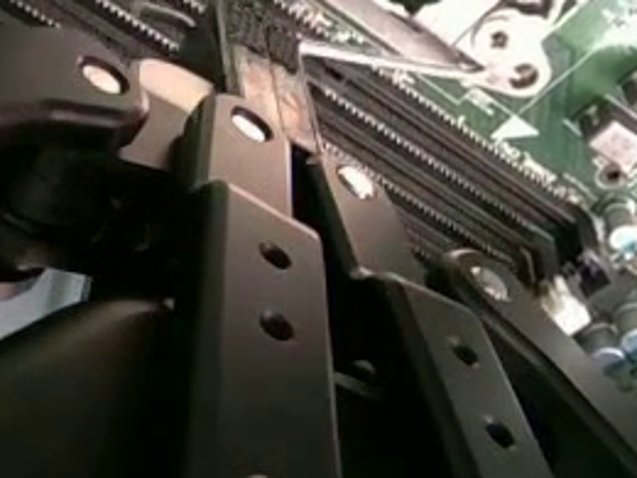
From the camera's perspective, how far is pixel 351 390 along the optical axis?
102mm

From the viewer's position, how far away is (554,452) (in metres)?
0.12

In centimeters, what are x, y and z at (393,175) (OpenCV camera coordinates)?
(1.5, -1.3, 21.0)

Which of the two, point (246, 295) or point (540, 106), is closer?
point (246, 295)

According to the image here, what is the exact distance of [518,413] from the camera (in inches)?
4.06

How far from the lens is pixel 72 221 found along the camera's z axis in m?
0.11

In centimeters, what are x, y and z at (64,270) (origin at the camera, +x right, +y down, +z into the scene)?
(-3.1, 0.4, 11.5)

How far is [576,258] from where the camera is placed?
0.691 ft

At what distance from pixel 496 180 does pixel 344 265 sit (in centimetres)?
10.1

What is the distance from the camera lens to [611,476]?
0.373 ft

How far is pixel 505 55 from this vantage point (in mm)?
187

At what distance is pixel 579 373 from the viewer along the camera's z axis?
0.12m

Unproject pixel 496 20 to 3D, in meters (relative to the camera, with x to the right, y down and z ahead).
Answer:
(0.031, -0.039, 0.180)

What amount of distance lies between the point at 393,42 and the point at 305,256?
3.78 inches

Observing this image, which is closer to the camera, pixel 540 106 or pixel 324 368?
pixel 324 368

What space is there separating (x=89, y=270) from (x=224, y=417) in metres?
0.05

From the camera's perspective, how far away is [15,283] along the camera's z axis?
109 mm

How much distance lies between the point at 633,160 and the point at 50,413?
6.38 inches

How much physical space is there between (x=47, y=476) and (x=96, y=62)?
6.3cm
